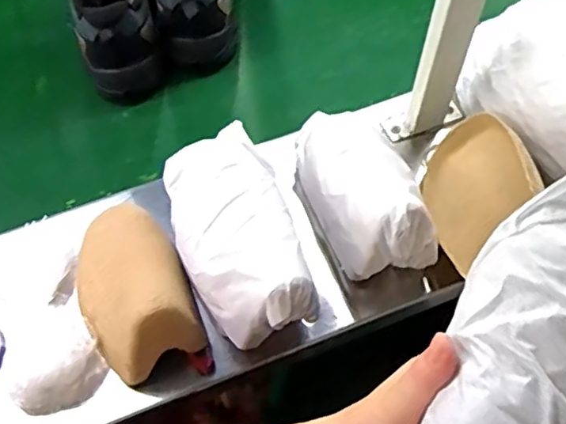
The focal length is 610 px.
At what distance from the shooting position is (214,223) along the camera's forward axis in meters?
0.522

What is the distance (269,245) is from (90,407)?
22.1 centimetres

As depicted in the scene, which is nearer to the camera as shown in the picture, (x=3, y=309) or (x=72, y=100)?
(x=3, y=309)

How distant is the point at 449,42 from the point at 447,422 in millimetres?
375

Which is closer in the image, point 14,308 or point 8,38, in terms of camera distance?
point 14,308

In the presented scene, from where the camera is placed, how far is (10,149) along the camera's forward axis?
714mm

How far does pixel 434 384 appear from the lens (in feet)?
1.106

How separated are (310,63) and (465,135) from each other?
23.6cm

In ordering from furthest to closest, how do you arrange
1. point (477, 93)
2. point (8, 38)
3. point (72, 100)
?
point (8, 38) → point (72, 100) → point (477, 93)

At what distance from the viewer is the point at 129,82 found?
2.407 feet

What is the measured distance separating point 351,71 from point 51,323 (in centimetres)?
46.9

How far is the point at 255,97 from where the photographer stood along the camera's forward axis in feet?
2.512

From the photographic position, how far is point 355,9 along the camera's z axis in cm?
81.8

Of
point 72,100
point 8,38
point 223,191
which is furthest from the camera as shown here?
point 8,38

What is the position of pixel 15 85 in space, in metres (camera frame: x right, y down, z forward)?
(-0.346, -0.164, 0.777)

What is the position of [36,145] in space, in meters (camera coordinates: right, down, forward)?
(-0.294, -0.080, 0.717)

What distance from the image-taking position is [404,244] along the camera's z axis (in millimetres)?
529

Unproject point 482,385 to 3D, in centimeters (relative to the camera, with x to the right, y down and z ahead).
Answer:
(10.2, 8.9, 31.8)

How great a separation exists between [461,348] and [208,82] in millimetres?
529

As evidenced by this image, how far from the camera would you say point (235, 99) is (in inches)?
29.97

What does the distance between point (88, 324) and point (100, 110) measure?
0.998ft

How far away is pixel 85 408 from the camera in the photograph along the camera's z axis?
536 mm

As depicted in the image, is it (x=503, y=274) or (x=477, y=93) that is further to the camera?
(x=477, y=93)
